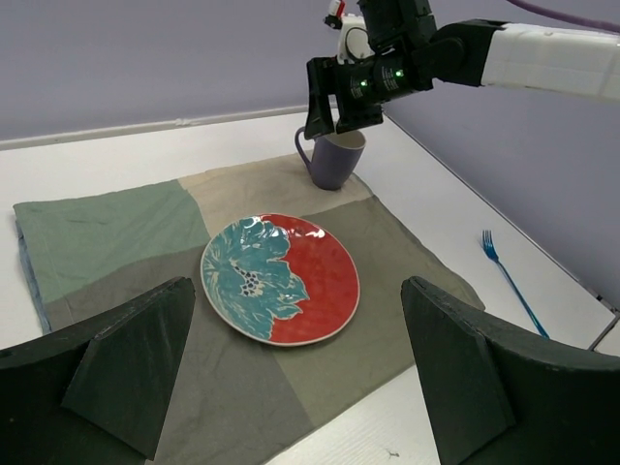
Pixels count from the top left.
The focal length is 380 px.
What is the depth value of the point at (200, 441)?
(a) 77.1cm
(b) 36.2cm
(b)
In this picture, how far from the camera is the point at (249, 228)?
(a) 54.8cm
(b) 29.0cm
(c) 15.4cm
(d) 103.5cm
(a)
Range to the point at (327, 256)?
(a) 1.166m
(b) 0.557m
(b)
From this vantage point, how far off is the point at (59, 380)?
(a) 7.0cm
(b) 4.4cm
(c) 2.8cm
(a)
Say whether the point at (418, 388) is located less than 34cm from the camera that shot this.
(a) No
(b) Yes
(a)
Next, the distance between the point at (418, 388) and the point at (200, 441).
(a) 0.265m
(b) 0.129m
(a)
